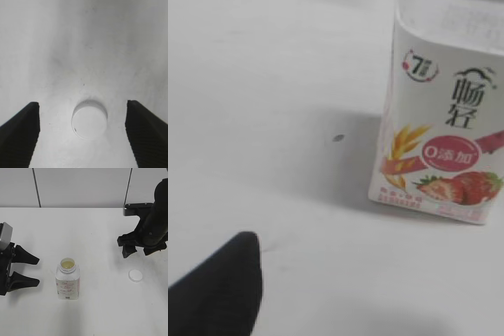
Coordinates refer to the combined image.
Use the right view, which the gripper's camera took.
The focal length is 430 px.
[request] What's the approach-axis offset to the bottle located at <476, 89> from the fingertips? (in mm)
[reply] Around 23 mm.
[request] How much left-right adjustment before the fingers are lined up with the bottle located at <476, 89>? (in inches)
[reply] Right: 1.0 in.
